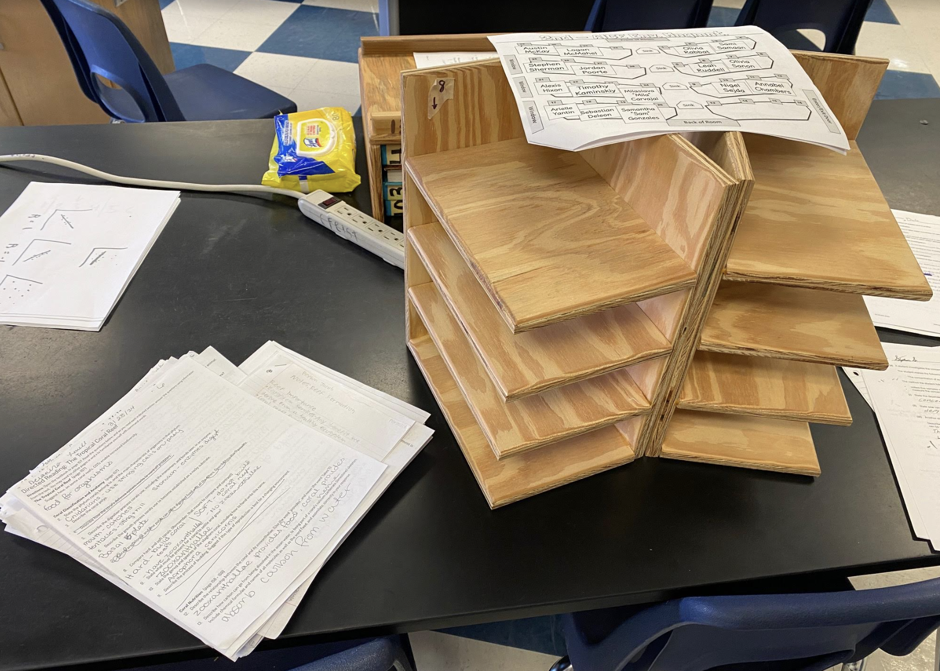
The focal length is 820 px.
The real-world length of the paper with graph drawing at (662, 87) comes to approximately 10.2 inches.
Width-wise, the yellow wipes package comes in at 4.4 inches.
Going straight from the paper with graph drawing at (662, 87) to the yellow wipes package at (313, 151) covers 20.2 inches.
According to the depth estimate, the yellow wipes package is 41.3 inches from the camera.
